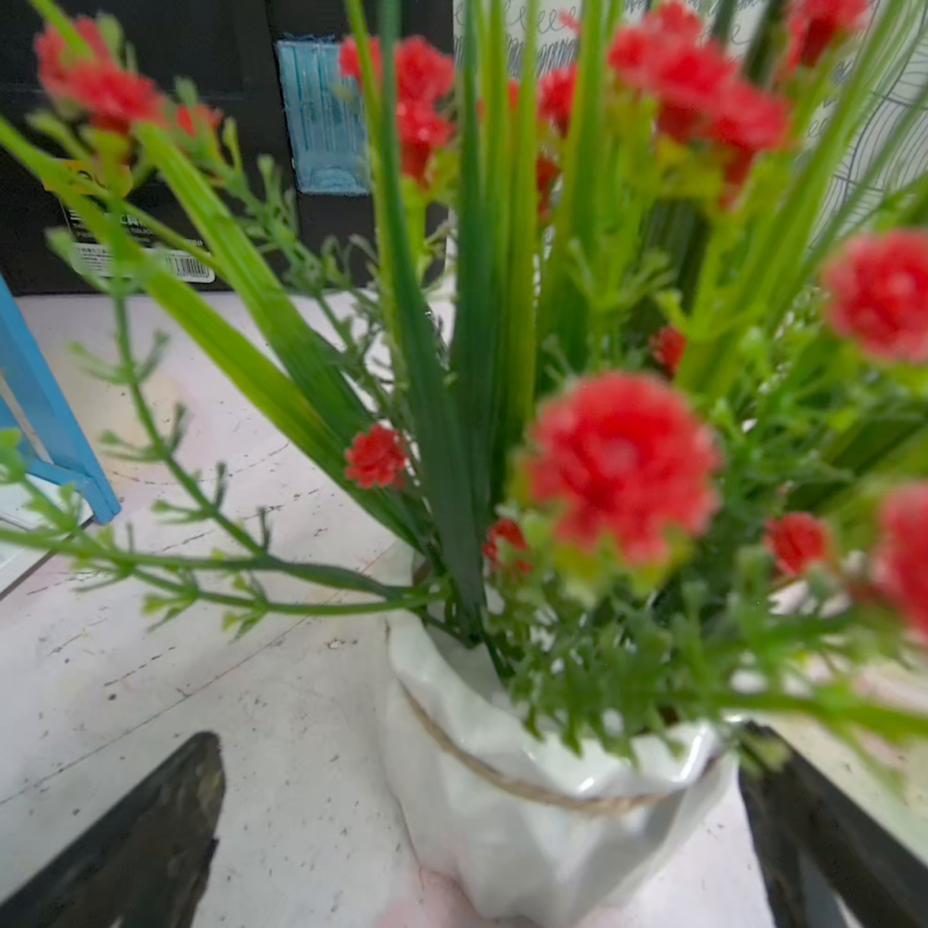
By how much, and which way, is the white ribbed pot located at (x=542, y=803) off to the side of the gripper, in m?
Right: 0.011 meters.
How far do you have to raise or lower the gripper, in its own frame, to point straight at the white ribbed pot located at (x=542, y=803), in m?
Down: 0.007 meters.
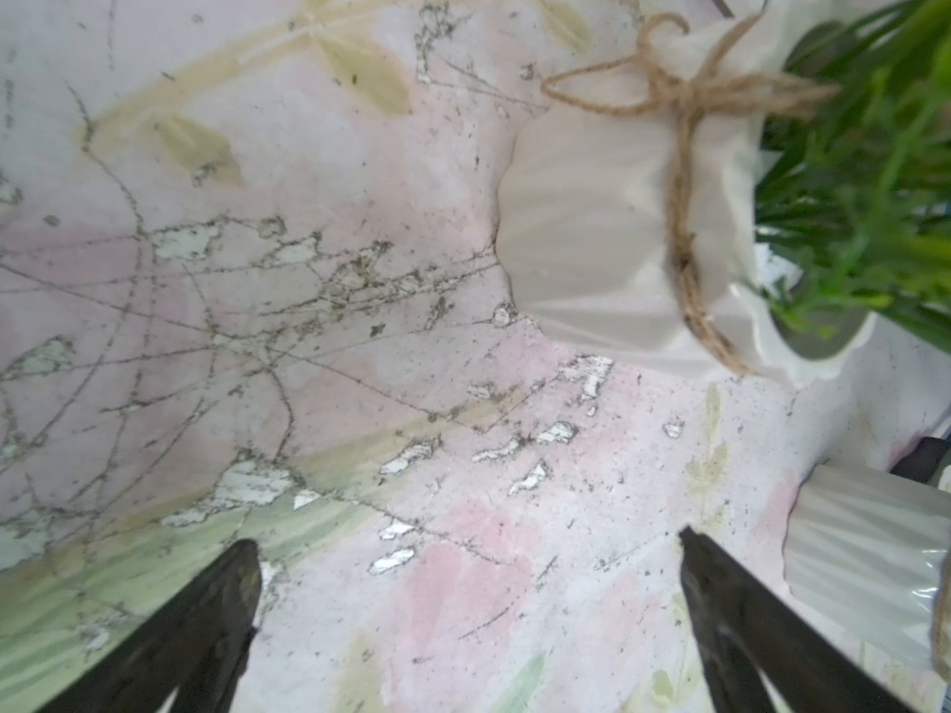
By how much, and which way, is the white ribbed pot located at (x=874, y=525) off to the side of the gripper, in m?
Right: 0.219 meters.
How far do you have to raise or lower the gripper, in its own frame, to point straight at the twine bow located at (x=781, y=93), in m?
Up: 0.087 meters.
